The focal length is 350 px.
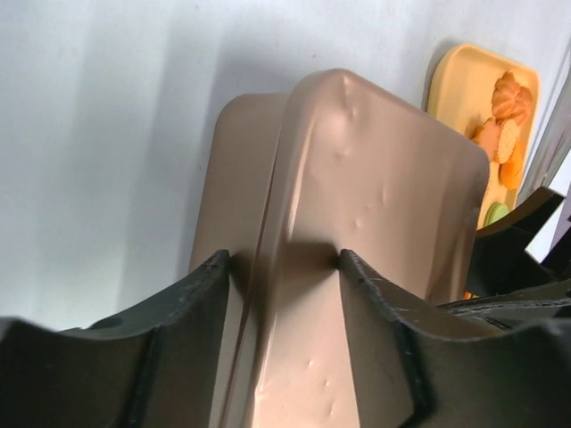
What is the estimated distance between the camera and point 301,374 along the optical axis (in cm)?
14.2

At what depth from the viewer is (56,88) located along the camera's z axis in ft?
0.405

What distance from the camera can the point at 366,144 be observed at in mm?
138

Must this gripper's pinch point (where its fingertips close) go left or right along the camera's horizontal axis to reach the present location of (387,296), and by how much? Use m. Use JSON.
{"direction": "right", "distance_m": 0.029}

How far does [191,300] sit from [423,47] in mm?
252

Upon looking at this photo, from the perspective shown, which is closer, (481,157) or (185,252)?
(185,252)

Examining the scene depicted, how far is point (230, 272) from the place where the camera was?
0.142m

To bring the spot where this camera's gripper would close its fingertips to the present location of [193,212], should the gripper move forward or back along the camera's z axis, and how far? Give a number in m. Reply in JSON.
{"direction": "forward", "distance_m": 0.020}

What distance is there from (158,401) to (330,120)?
3.87 inches

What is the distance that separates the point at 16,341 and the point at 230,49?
0.154 meters

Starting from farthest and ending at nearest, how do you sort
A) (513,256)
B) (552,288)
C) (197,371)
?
(513,256) > (552,288) > (197,371)

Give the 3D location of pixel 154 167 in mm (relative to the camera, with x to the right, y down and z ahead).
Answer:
(-59, -22, 152)

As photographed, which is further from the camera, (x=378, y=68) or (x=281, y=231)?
(x=378, y=68)

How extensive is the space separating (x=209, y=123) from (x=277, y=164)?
0.183ft

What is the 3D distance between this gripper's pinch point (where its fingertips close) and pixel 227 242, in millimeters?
25

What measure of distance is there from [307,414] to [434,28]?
0.893 feet

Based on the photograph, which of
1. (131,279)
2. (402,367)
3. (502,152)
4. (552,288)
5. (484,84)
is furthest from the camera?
(502,152)

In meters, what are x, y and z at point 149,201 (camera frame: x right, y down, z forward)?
(-0.062, -0.007, 0.154)

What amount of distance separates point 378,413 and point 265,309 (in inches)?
1.96

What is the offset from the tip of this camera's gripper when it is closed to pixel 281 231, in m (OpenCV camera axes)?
(-0.001, -0.013, -0.026)

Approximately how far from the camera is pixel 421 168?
0.171 m

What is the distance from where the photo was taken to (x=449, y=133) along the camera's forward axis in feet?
0.583

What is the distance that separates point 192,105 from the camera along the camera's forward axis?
15.7 centimetres

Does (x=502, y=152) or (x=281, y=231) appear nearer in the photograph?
(x=281, y=231)

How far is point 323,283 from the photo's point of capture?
14.0cm

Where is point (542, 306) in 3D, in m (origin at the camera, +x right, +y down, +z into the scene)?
(0.137, 0.048, 0.186)

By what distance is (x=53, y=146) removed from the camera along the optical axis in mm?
127
